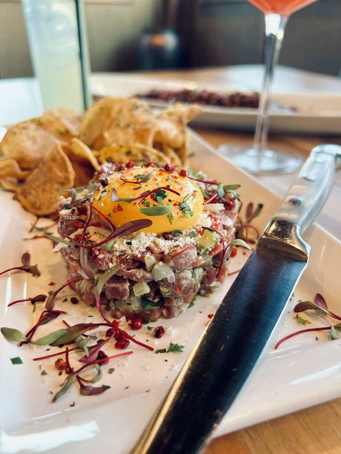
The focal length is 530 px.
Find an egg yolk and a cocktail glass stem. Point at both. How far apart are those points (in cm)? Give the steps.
Egg yolk: pixel (150, 199), depth ≈ 21.0 cm
Cocktail glass stem: pixel (269, 64), depth ≈ 31.2 cm
Difference in the image plane ≈ 10.8 cm
Depth difference = 31.2 − 21.0 = 10.2 cm
Total distance = √(difference in the image plane² + depth difference²) = √(10.8² + 10.2²) = 14.9 cm
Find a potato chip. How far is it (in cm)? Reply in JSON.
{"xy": [117, 123], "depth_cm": 30.6}
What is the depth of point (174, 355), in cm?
19.6
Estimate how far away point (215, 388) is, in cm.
16.6
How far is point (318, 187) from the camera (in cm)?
23.8
